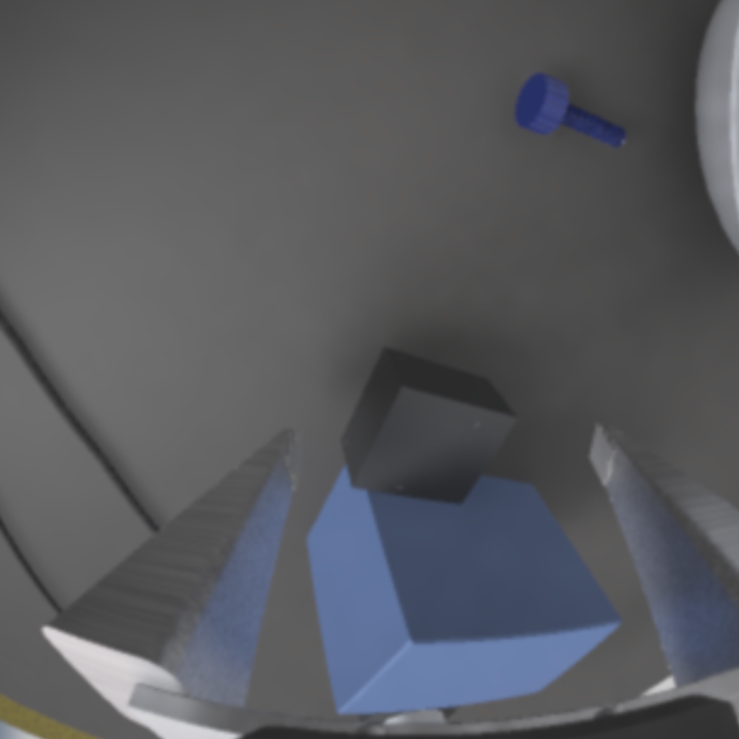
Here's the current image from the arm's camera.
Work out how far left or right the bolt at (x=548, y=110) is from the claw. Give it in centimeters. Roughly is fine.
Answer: Right by 3 centimeters.
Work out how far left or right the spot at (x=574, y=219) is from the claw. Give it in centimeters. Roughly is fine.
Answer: Right by 5 centimeters.
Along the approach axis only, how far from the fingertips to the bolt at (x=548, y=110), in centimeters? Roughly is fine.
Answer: 2 centimeters.
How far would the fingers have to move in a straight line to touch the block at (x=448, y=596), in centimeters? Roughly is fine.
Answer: 5 centimeters.
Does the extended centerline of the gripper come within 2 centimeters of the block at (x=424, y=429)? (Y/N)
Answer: Y.
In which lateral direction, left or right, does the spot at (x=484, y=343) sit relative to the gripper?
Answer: Right.
